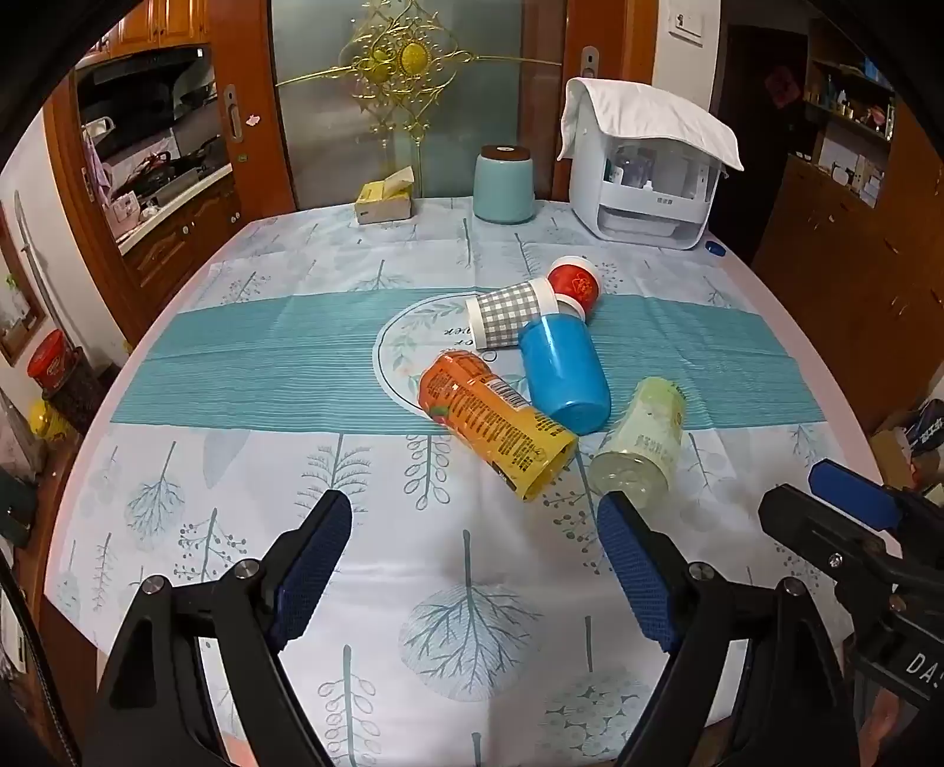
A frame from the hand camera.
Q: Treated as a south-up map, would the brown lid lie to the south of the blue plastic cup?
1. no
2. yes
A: 2
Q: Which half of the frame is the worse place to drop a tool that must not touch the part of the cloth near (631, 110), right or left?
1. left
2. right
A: 2
